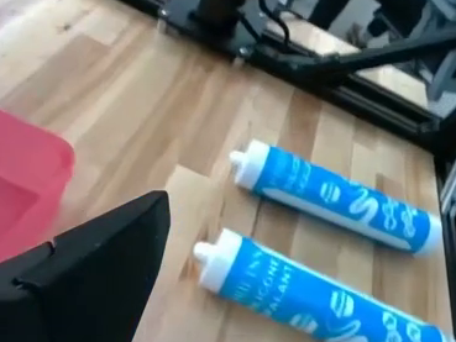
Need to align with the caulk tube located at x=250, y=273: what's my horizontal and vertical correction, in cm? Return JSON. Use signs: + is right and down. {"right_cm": -3.8, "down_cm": 13.6}
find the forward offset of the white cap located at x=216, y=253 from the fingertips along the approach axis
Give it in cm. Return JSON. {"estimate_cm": 15.7}
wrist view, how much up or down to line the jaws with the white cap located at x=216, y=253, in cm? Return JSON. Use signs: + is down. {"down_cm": 12.3}
